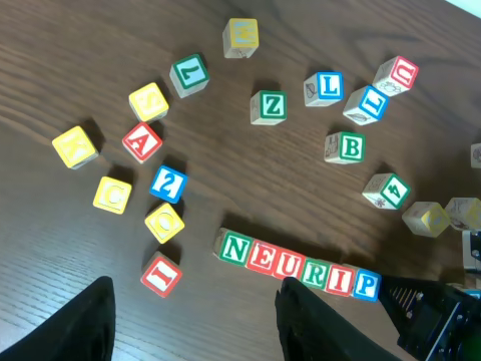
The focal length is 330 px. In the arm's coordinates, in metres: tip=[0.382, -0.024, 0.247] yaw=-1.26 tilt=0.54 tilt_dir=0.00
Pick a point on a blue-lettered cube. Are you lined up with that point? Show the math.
Blue-lettered cube: at (324, 86)
Spot straight below the gripper: (149, 228)
Gap right in the picture ≈ 0.183 m
Gap up in the picture ≈ 0.152 m
Picture right, in the arm's axes = (cos(yaw), sin(yaw)) = (cos(-1.26), sin(-1.26)) = (0.306, -0.952)
Picture up, in the arm's axes = (-sin(yaw), cos(yaw)) = (0.952, 0.306)
Move = gap right · picture right + gap up · picture up = 0.183 · (0.306, -0.952) + 0.152 · (0.952, 0.306) = (0.201, -0.128) m
New position = tip + move = (0.382, -0.024) + (0.201, -0.128) = (0.583, -0.152) m
Length of the move = √(0.201² + (-0.128)²) = 0.238 m
Lined up (within 0.02 m)? 0.238 ≥ 0.02, so no
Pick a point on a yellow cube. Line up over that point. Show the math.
Yellow cube: at (163, 222)
Spot straight below the gripper: (149, 228)
Gap right in the picture ≈ 0.014 m
Gap up in the picture ≈ 0.006 m
Picture right, in the arm's axes = (cos(yaw), sin(yaw)) = (cos(-1.26), sin(-1.26)) = (0.306, -0.952)
Picture up, in the arm's axes = (-sin(yaw), cos(yaw)) = (0.952, 0.306)
Move = gap right · picture right + gap up · picture up = 0.014 · (0.306, -0.952) + 0.006 · (0.952, 0.306) = (0.010, -0.011) m
New position = tip + move = (0.382, -0.024) + (0.010, -0.011) = (0.392, -0.035) m
Length of the move = √(0.010² + (-0.011)²) = 0.015 m
Lined up before moving (within 0.02 m)? 0.015 < 0.02, so yes
